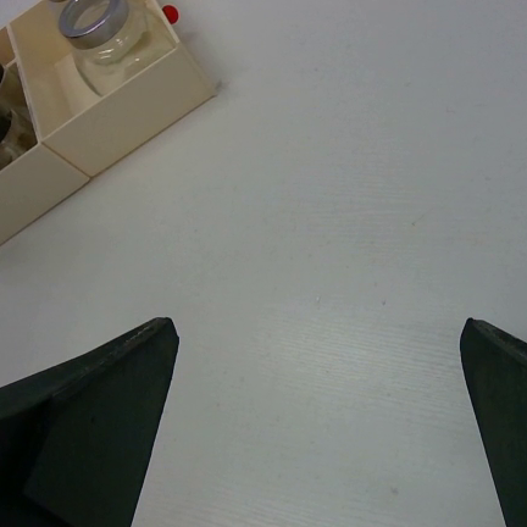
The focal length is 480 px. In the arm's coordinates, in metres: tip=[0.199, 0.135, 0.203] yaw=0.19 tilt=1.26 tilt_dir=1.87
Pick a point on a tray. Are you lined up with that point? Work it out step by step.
Tray: at (111, 125)
Going straight down, the gripper lands at: (412, 400)
Gap right in the picture ≈ -0.271 m
Gap up in the picture ≈ 0.269 m
Picture right, in the arm's axes = (cos(yaw), sin(yaw)) = (cos(0.19), sin(0.19)) = (0.982, 0.189)
Picture up, in the arm's axes = (-sin(yaw), cos(yaw)) = (-0.189, 0.982)
Move = gap right × picture right + gap up × picture up = -0.271 × (0.982, 0.189) + 0.269 × (-0.189, 0.982) = (-0.317, 0.213) m
Goal = tip + move = (0.199, 0.135) + (-0.317, 0.213) = (-0.118, 0.348) m
Distance to move = √((-0.317)² + 0.213²) = 0.382 m
Lined up (within 0.02 m)? 0.382 ≥ 0.02, so no
